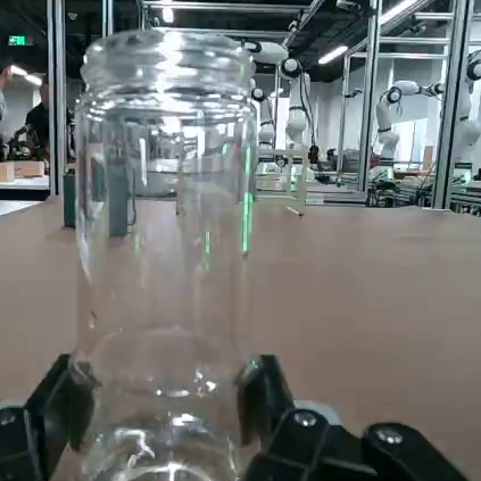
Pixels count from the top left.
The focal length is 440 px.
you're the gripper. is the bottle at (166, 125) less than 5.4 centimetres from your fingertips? nope
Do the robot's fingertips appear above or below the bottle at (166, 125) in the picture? below
